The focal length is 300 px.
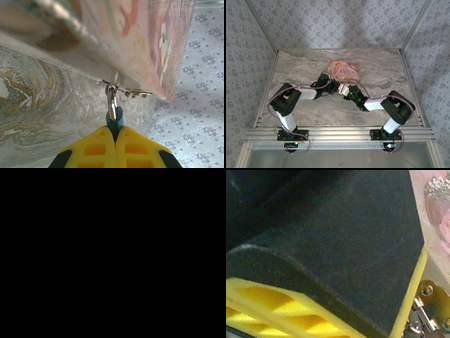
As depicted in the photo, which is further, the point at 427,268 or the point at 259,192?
the point at 427,268

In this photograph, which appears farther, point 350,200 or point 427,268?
point 427,268

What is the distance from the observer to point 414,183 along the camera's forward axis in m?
0.136

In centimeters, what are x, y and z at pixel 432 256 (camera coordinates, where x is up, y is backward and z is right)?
(-0.1, -11.2, 3.6)

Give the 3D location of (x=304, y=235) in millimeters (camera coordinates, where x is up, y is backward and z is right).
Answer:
(3, -46, -5)

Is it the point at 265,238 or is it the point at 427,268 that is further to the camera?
the point at 427,268

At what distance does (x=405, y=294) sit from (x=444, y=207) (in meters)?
0.083

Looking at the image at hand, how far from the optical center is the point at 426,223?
0.122m

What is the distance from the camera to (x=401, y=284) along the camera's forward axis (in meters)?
0.069

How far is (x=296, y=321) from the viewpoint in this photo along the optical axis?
2.65 inches

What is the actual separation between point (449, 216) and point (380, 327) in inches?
3.68

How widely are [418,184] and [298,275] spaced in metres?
0.107

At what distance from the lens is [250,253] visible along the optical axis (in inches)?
1.68

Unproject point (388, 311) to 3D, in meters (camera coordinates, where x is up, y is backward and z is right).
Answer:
(-0.012, -0.062, 0.011)

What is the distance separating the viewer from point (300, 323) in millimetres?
68

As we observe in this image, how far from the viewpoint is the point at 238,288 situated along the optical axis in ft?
0.183

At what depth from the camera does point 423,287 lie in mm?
110

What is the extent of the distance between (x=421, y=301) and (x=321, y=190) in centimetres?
7.3

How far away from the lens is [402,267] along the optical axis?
0.070m

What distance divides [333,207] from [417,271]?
0.035 meters
